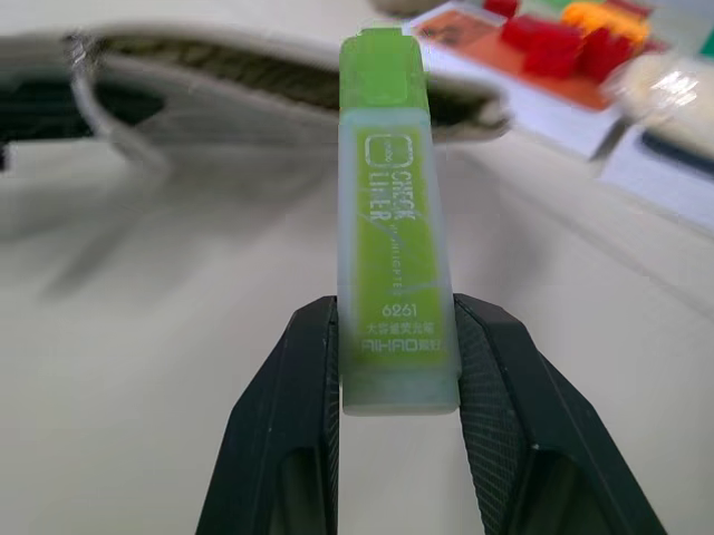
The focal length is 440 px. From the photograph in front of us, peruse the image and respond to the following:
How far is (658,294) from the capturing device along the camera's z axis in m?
0.221

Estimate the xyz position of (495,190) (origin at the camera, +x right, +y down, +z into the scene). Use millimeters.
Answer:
(87, -46, 264)

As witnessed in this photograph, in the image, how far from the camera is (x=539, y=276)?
0.731 feet

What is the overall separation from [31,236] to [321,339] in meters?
0.205

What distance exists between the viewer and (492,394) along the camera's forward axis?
0.223 feet

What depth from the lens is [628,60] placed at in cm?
27.4

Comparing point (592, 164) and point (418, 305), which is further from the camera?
point (592, 164)

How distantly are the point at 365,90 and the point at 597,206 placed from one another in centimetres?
20.5

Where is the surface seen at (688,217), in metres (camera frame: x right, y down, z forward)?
(0.203, -0.030, 0.261)

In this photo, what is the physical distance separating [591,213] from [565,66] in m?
0.120

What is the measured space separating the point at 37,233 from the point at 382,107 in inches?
7.54

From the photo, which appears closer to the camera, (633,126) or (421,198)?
(421,198)

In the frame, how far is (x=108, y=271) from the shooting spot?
0.205 metres

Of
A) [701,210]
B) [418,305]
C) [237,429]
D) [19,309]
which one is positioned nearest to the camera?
[237,429]

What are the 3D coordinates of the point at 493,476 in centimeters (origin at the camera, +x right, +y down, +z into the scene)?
(2.2, 3.2, 6.7)

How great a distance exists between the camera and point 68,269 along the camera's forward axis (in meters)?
0.204

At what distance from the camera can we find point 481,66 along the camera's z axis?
0.310 m

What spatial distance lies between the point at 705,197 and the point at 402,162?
25.0 centimetres

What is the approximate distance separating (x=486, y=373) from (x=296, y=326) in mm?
34

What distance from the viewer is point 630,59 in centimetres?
29.6

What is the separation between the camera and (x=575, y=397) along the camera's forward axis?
0.208 ft

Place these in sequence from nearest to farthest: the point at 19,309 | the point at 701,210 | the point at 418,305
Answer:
1. the point at 418,305
2. the point at 19,309
3. the point at 701,210
